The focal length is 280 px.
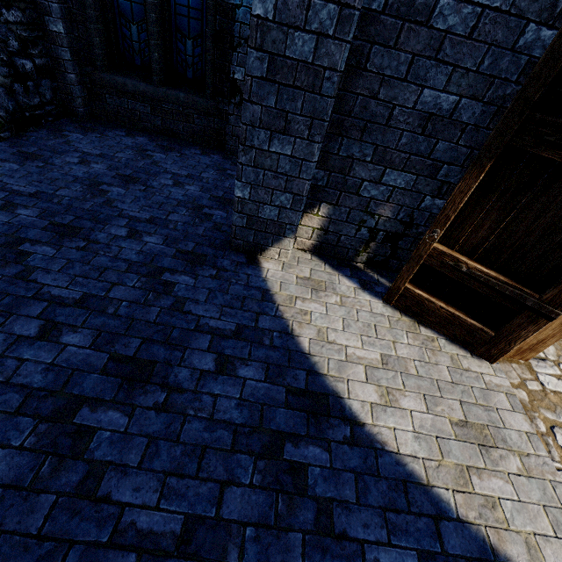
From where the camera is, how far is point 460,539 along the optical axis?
1912 millimetres

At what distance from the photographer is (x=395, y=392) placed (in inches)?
104

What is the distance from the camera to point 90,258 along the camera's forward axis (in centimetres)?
306

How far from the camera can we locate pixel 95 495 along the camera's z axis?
1.70 m

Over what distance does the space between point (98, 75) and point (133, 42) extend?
890mm

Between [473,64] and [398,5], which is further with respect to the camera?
[473,64]

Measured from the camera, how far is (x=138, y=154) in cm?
505

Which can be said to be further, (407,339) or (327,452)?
(407,339)

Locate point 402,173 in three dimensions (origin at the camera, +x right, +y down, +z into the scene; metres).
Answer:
(1.34, -1.19, 3.10)

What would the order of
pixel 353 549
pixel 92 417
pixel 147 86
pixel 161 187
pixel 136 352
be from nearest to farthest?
pixel 353 549 → pixel 92 417 → pixel 136 352 → pixel 161 187 → pixel 147 86

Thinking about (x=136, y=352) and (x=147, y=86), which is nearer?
(x=136, y=352)

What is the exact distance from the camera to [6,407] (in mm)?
1935

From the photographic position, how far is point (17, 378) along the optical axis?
207 cm

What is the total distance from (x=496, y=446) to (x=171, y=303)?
324cm

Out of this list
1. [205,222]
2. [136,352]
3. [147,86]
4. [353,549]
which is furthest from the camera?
[147,86]

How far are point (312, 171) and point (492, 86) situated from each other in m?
1.73

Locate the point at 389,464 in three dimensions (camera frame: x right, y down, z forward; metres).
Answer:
(0.83, 1.42, 2.16)

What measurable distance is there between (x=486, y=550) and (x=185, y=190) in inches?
200

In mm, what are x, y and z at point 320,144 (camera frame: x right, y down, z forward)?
(387, -1322, 2721)

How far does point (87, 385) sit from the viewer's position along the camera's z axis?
7.02ft

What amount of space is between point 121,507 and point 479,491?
2531 millimetres

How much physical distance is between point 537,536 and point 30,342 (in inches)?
162

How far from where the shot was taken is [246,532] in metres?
1.72
